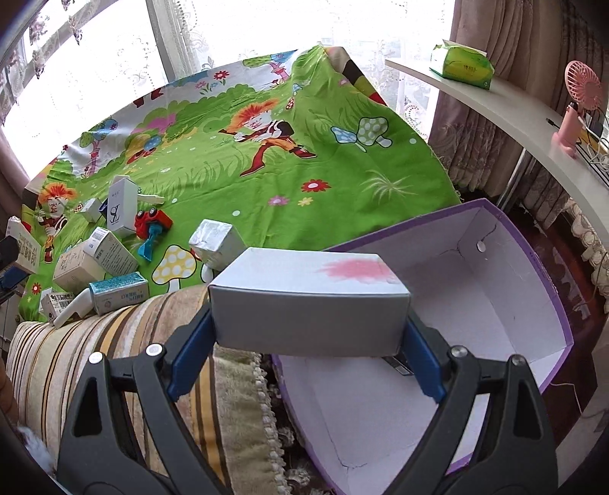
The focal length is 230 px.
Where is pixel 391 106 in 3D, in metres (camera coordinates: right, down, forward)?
(0.301, -0.473, 0.715)

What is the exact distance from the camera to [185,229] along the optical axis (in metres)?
0.278

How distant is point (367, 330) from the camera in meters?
0.093

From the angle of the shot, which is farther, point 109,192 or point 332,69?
point 332,69

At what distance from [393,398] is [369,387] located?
31 millimetres

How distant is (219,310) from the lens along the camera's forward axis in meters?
0.094

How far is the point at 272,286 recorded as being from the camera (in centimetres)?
9.6

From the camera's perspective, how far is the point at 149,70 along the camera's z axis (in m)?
0.449

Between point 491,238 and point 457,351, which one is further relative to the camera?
point 491,238

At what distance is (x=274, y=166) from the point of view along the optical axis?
1.106ft

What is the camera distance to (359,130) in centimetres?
34.3

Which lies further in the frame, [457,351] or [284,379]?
[284,379]

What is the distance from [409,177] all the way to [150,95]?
0.708 meters

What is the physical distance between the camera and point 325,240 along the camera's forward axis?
24.0 centimetres

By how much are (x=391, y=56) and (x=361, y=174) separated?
51.2cm

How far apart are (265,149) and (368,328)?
1.135 ft

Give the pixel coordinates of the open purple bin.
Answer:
[525,316]

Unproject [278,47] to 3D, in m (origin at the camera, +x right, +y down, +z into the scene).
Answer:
(-0.086, -0.550, 0.514)
